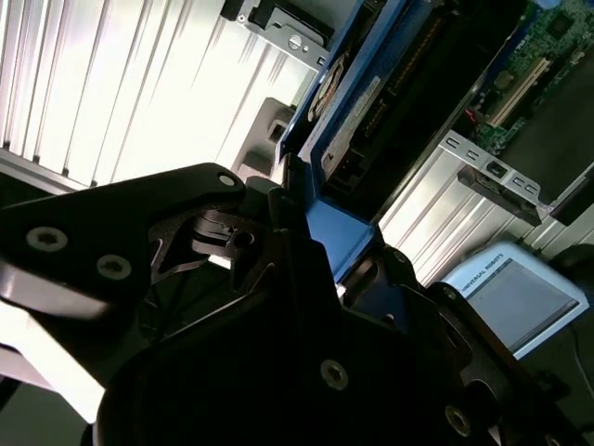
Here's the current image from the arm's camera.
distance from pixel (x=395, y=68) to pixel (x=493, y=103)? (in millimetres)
395 millimetres
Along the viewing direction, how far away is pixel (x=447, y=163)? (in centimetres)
50.0 centimetres
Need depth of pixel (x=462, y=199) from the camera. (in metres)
0.526 metres
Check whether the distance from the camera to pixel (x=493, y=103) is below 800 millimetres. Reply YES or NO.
YES
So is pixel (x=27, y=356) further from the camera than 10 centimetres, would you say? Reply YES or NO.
NO
